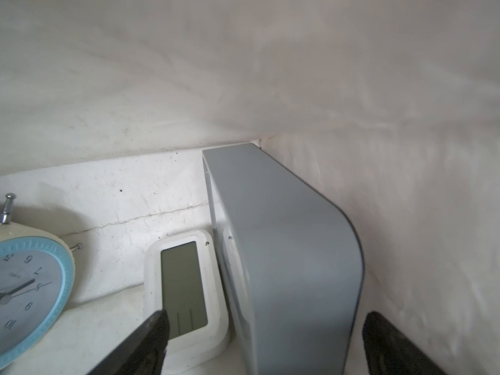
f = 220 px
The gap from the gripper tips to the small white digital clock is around 4.0 inches.
